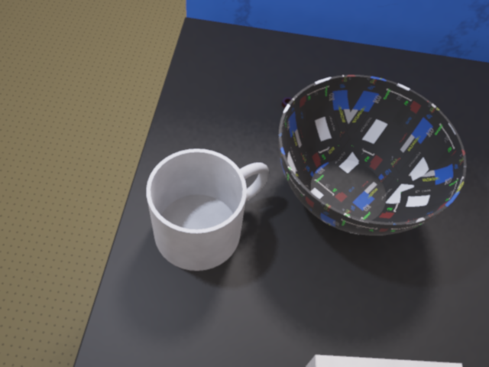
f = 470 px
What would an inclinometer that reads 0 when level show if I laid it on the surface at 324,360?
About 2°.
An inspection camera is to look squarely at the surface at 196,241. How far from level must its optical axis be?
About 0°.
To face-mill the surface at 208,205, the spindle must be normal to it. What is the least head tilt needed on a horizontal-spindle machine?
About 90°.
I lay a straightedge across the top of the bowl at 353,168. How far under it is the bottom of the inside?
About 3 inches.
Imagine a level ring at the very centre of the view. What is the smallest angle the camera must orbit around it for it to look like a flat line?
About 56°.
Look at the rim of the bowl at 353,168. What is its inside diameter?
About 7 inches.
